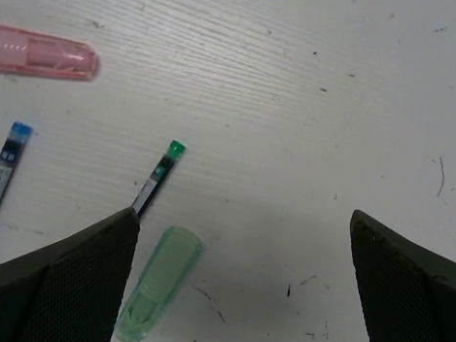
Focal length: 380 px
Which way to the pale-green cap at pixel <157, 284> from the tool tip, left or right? Left
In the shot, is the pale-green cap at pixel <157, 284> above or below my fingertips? Below
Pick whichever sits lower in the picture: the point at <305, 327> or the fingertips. The point at <305, 327>
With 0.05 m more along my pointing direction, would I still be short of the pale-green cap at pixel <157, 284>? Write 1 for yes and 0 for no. 0
